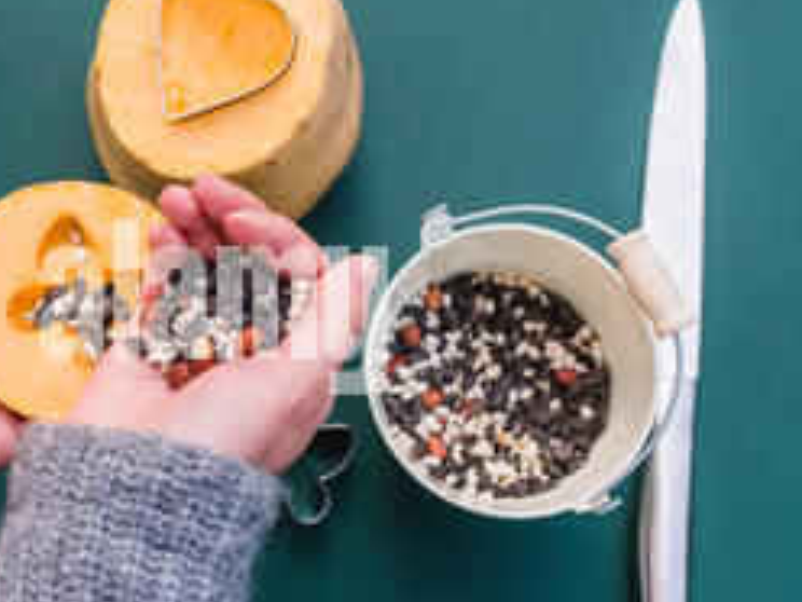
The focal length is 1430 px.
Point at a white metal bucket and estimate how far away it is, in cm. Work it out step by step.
Position in the image: (586, 299)
Endpoints: (444, 208), (625, 474)
Size in the image = √((625 − 444)² + (474 − 208)²) = 322 px
True size ≈ 13.0 cm
Distance = focal length × true size ÷ size in the image = 1430 × 13.0 ÷ 322 = 57.7 cm
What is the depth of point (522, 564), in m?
0.642
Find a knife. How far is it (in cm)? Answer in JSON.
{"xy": [690, 267], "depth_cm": 62.8}
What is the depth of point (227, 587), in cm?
51.5
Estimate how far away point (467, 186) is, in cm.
65.2
